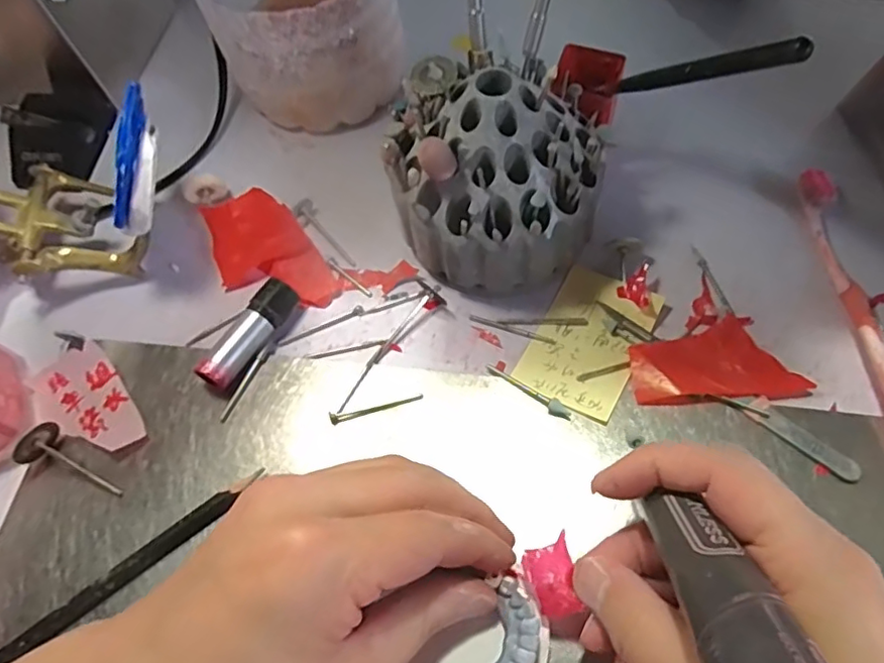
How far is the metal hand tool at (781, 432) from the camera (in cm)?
27.4
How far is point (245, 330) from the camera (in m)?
0.281
